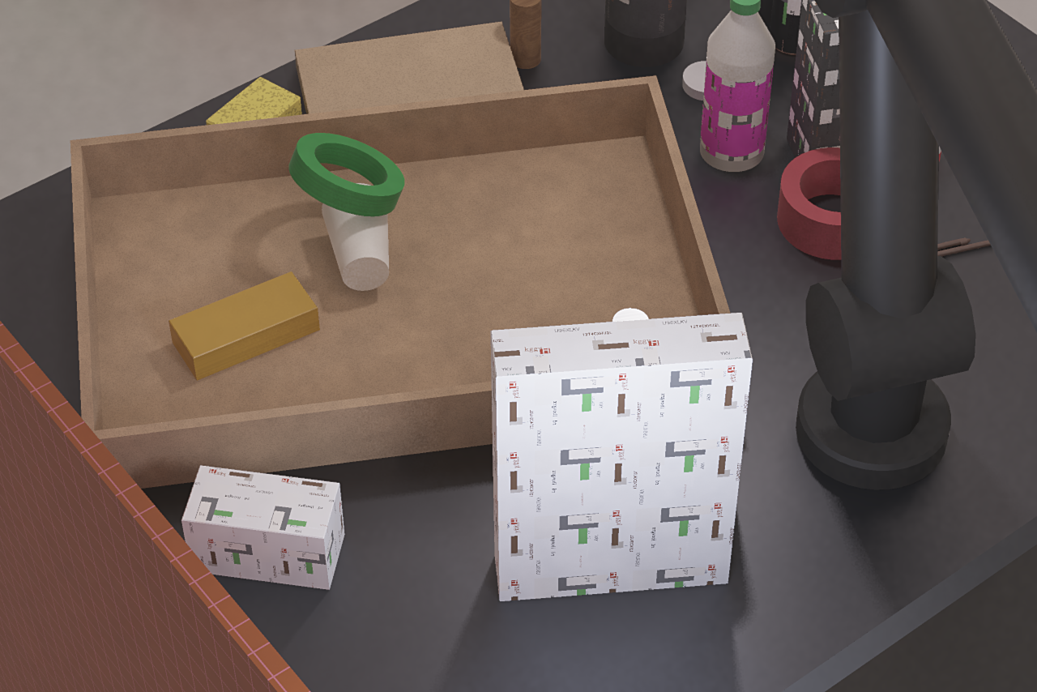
What depth would a depth sensor at the camera report for the spot at 943,167? Round it.
Answer:
2.3 metres
Work out how far the block at 244,325 is from the camera's viewpoint. Round it.
Answer:
2.1 metres
camera to the box at 407,69 longer than camera to the spot at 404,0? Return a boolean.
Answer:
false
Say whether the cup at 359,247 is located less than 1.2 metres from the camera that shot this. Return a boolean.
Answer:
false
what depth is the spot at 132,276 at
Round it.
Answer:
2.2 metres
how far away is the spot at 925,436 from the camera in this shot
Round it.
Answer:
2.0 metres
How far away from the viewer does the spot at 424,73 sit? Round it.
Answer:
2.4 metres
